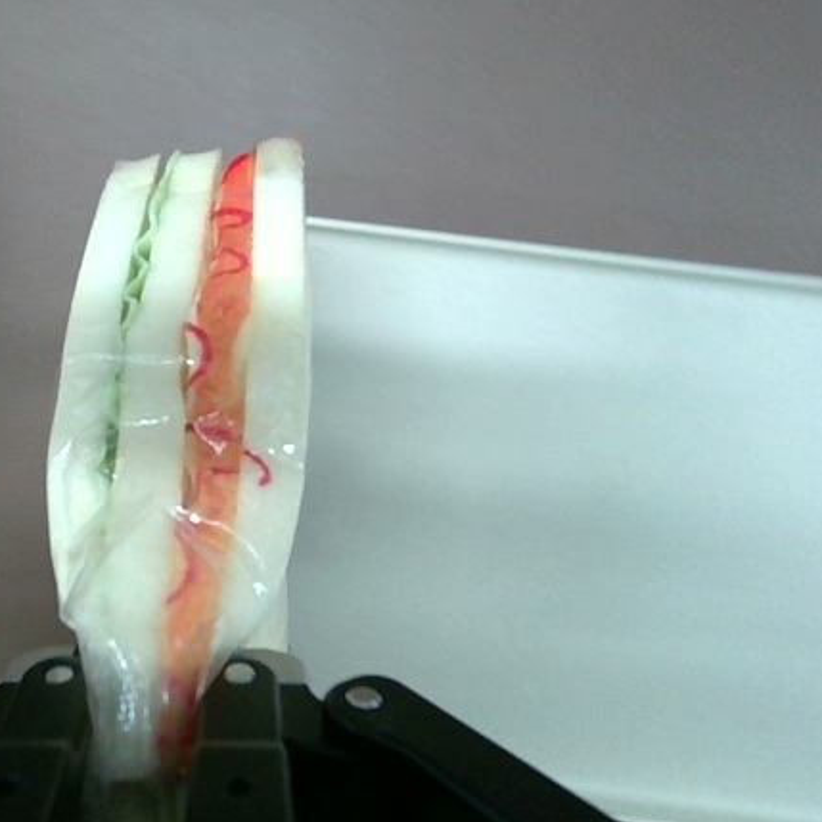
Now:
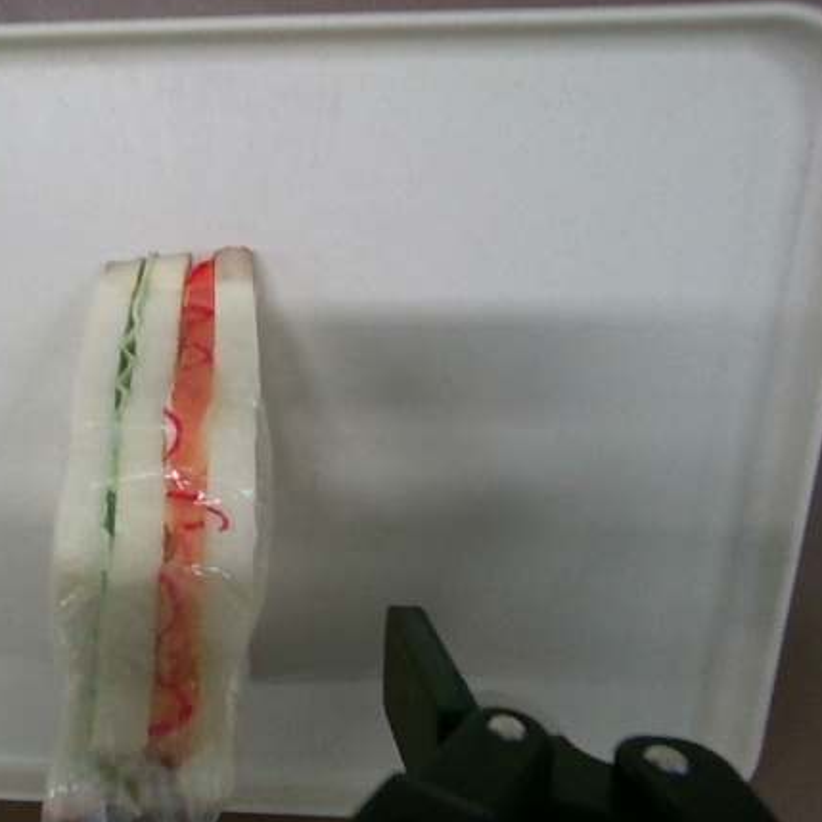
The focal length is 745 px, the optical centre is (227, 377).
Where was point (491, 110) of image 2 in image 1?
out of view
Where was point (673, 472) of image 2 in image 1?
out of view
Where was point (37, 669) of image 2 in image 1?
hidden
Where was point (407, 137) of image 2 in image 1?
[788, 354]
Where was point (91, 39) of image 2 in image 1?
[585, 258]
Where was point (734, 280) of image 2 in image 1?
out of view
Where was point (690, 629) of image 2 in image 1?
out of view
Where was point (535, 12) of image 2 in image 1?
out of view
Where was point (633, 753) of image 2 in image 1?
on the gripper
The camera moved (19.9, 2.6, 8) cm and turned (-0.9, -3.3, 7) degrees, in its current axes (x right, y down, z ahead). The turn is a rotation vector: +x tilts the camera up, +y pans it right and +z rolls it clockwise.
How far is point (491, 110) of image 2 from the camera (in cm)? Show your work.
Match in image 1: out of view, so can't triangulate
Depth ≈ 21.6 cm
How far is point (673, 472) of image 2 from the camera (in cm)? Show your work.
Match in image 1: out of view, so can't triangulate
Depth ≈ 23.8 cm
